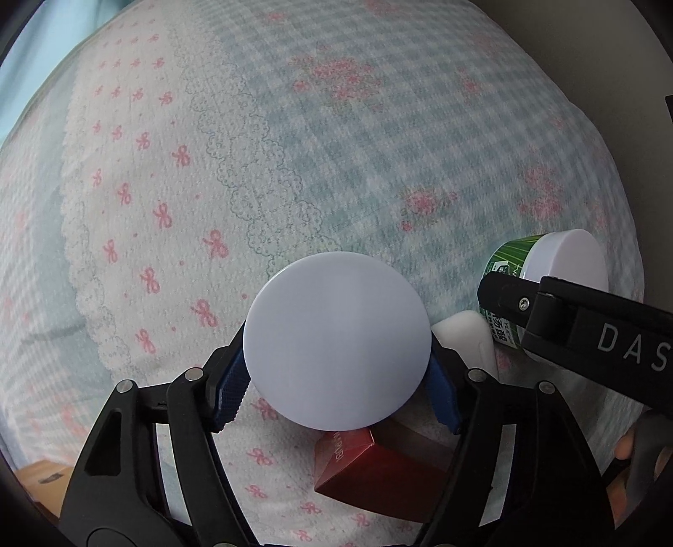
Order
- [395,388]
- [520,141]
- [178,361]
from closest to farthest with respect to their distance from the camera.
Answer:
[395,388], [178,361], [520,141]

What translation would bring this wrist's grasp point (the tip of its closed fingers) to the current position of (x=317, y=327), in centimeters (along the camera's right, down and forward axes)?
(-0.6, -1.1, -4.6)

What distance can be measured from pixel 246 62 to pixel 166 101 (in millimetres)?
64

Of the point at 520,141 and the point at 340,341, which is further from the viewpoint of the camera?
the point at 520,141

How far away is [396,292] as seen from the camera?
0.290 feet

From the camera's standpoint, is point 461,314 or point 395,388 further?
point 461,314

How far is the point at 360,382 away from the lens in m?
0.083

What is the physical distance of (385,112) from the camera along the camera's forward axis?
0.136 m

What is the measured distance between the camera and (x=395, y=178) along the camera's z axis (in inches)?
5.21

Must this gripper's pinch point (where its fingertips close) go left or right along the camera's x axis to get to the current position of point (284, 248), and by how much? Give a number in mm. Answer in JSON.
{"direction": "left", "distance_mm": 26}

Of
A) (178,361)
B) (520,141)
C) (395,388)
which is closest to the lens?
(395,388)

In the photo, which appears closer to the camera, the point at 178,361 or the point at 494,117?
the point at 178,361

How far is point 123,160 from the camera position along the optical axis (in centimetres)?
12.5

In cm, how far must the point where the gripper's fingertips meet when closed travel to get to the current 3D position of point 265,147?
10.4

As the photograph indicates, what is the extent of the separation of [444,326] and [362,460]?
0.245 ft

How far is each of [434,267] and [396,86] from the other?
0.385 feet

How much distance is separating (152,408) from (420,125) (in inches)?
7.44

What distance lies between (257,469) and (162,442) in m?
0.069

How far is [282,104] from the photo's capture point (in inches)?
5.28

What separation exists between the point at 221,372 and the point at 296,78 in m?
0.165

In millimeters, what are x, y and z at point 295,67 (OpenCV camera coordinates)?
(-27, -127, 137)

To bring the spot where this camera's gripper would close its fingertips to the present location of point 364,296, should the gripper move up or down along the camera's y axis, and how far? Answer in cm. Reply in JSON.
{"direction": "up", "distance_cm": 2.2}

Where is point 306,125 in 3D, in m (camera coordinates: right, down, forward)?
(-0.017, -0.075, 0.134)

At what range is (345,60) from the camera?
0.139 m

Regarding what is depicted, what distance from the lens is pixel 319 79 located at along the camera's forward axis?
13.6 centimetres

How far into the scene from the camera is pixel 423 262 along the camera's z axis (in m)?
0.130

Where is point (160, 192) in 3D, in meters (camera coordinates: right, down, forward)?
(-0.105, -0.039, 0.125)
